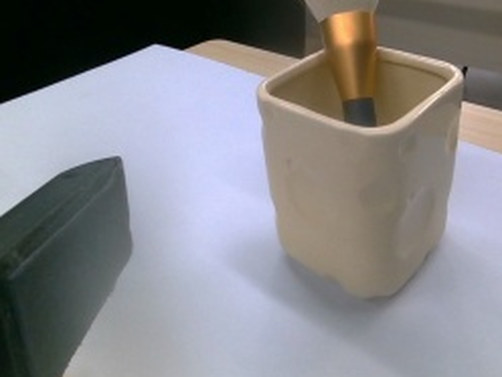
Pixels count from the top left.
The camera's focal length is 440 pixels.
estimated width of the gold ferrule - 2.5 cm
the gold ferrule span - 4.5 cm
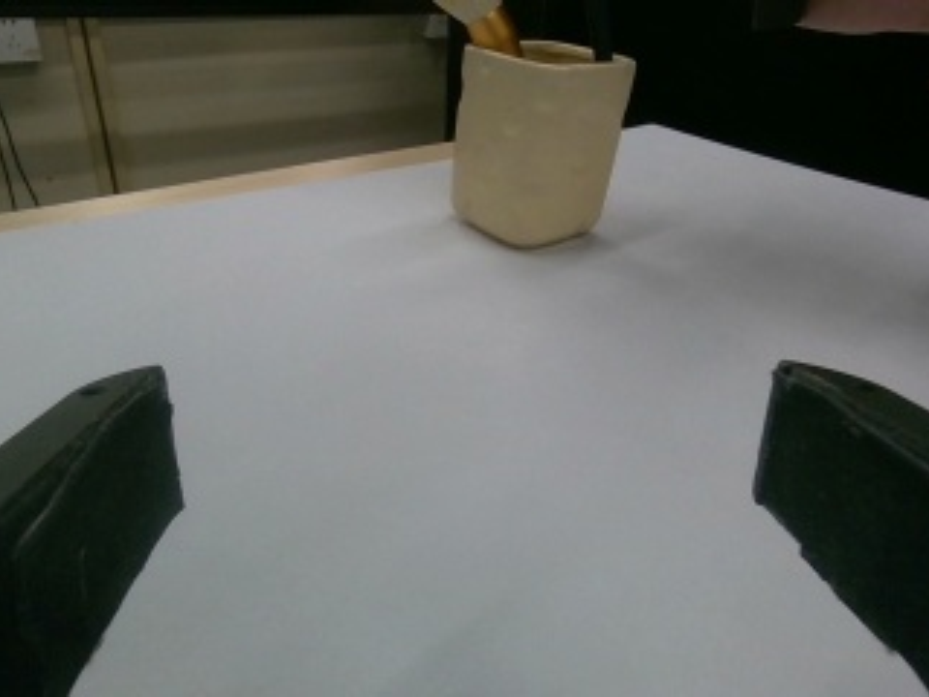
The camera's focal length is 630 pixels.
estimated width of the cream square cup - 9.8 cm
